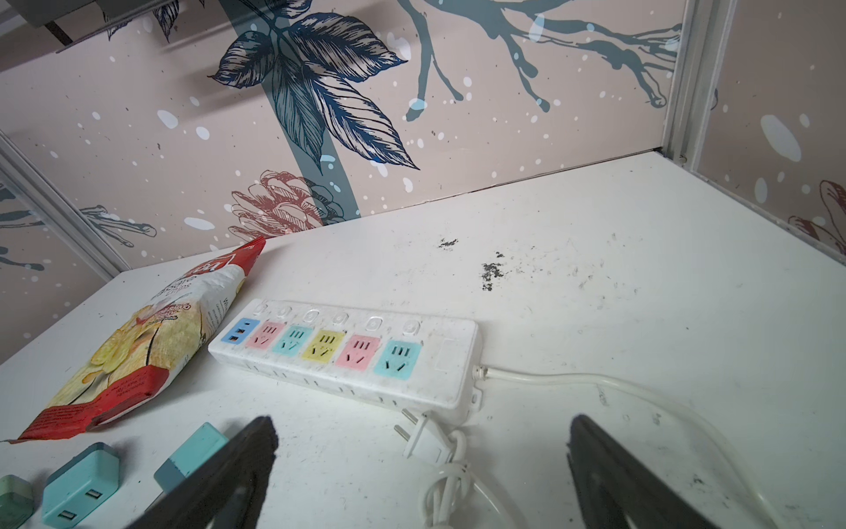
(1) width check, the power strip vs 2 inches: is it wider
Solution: Yes.
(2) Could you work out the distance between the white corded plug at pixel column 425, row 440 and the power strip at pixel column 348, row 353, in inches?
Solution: 4.1 inches.
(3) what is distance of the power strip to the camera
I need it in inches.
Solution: 10.8 inches.
